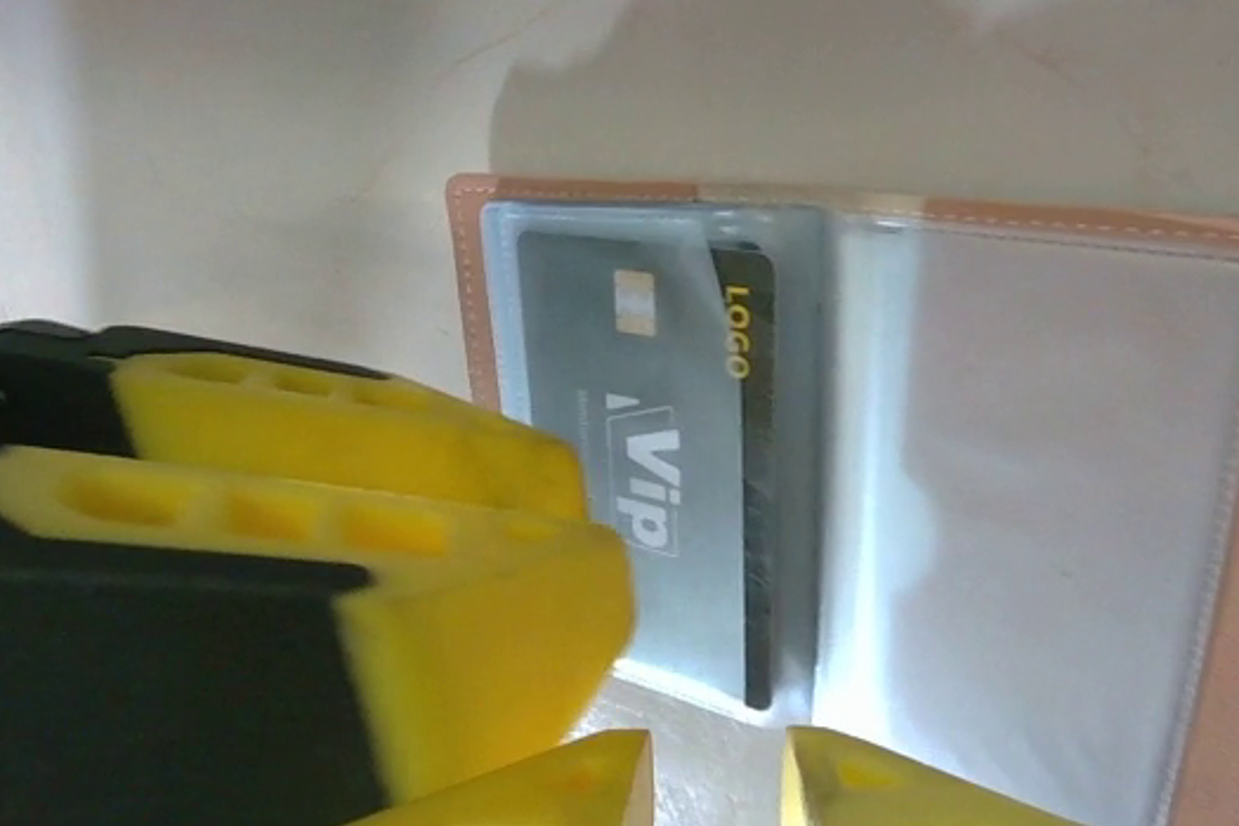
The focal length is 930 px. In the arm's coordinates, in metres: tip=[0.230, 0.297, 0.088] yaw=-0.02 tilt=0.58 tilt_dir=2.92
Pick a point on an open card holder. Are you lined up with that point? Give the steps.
Open card holder: pixel (1063, 518)
Spot straight below the gripper: (947, 532)
Gap right in the image ~ 0.016 m
Gap up in the image ~ 0.004 m
Image right, in the arm's axes = (cos(yaw), sin(yaw)) = (cos(-0.02), sin(-0.02)) = (1.000, -0.020)
Image up, in the arm's axes = (-sin(yaw), cos(yaw)) = (0.020, 1.000)
Move = gap right * image right + gap up * image up = 0.016 * (1.000, -0.020) + 0.004 * (0.020, 1.000) = (0.016, 0.004) m
Goal = tip + move = (0.230, 0.297) + (0.016, 0.004) = (0.246, 0.301) m
Distance to move = sqrt(0.016**2 + 0.004**2) = 0.016 m
Lined up (within 0.02 m)? 0.016 < 0.02, so yes
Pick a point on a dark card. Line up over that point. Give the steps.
Dark card: pixel (638, 468)
Spot straight below the gripper: (947, 532)
Gap right in the image ~ -0.057 m
Gap up in the image ~ 0.000 m
Image right, in the arm's axes = (cos(yaw), sin(yaw)) = (cos(-0.02), sin(-0.02)) = (1.000, -0.020)
Image up, in the arm's axes = (-sin(yaw), cos(yaw)) = (0.020, 1.000)
Move = gap right * image right + gap up * image up = -0.057 * (1.000, -0.020) + 0.000 * (0.020, 1.000) = (-0.057, 0.001) m
Goal = tip + move = (0.230, 0.297) + (-0.057, 0.001) = (0.173, 0.298) m
Distance to move = sqrt((-0.057)**2 + 0.001**2) = 0.057 m
Lined up to begin with (within 0.02 m)? 0.057 >= 0.02, so no
